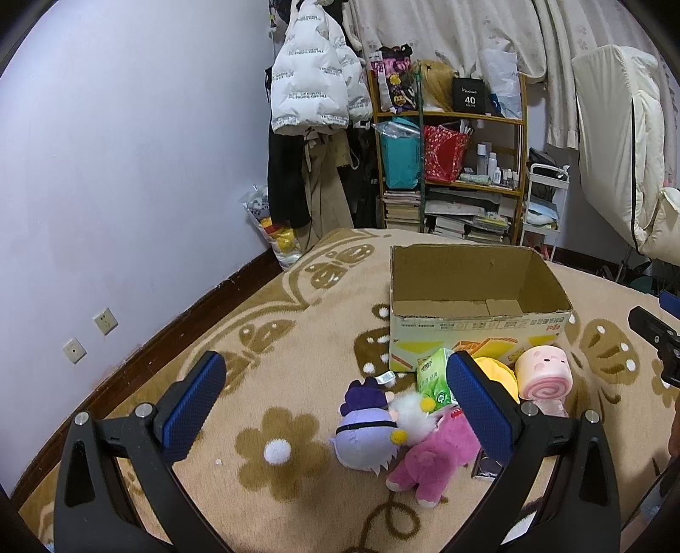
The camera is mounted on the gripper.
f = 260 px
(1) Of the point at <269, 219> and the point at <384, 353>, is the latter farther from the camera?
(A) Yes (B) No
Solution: B
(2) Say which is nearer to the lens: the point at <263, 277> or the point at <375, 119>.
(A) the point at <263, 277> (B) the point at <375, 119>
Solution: B
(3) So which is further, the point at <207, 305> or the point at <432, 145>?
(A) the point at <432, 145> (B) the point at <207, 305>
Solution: B
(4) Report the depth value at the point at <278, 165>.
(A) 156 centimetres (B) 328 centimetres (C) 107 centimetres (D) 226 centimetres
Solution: C
